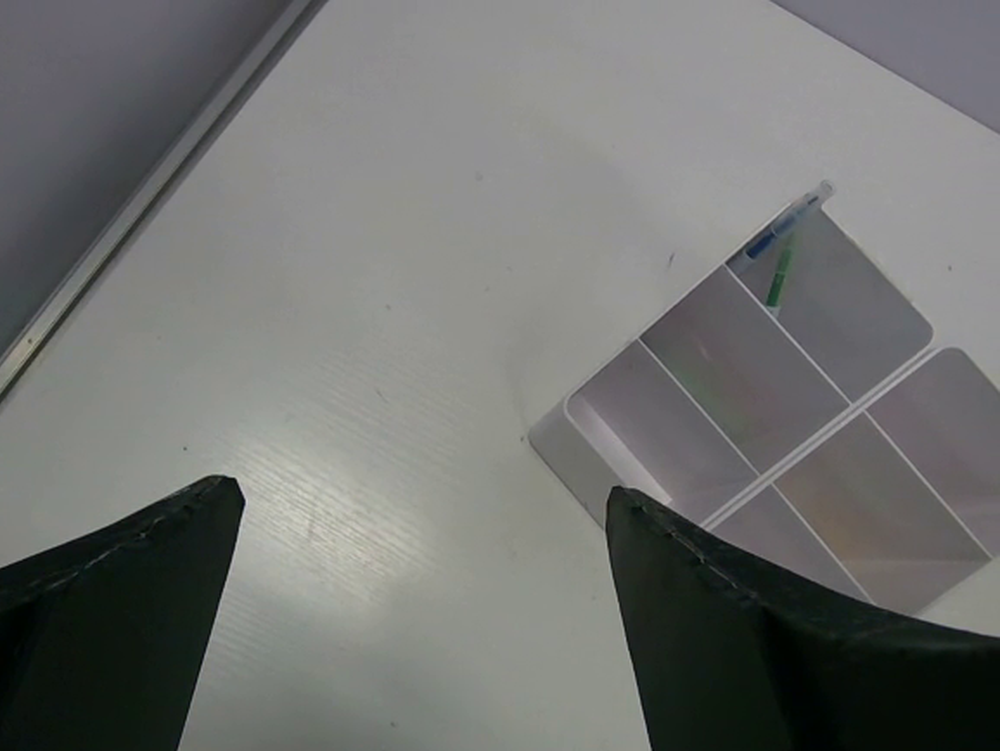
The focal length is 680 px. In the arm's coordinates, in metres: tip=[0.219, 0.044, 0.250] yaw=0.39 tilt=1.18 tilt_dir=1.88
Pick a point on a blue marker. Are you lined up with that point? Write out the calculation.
Blue marker: at (810, 203)
Where the gripper would land if lowered straight down: (359, 572)
Gap right in the picture ≈ 0.194 m
Gap up in the picture ≈ 0.161 m
Picture right, in the arm's axes = (cos(yaw), sin(yaw)) = (cos(0.39), sin(0.39)) = (0.925, 0.380)
Picture up, in the arm's axes = (-sin(yaw), cos(yaw)) = (-0.380, 0.925)
Move = gap right × picture right + gap up × picture up = 0.194 × (0.925, 0.380) + 0.161 × (-0.380, 0.925) = (0.118, 0.223) m
New position = tip + move = (0.219, 0.044) + (0.118, 0.223) = (0.337, 0.267) m
Length of the move = √(0.118² + 0.223²) = 0.252 m
Lined up (within 0.02 m)? 0.252 ≥ 0.02, so no
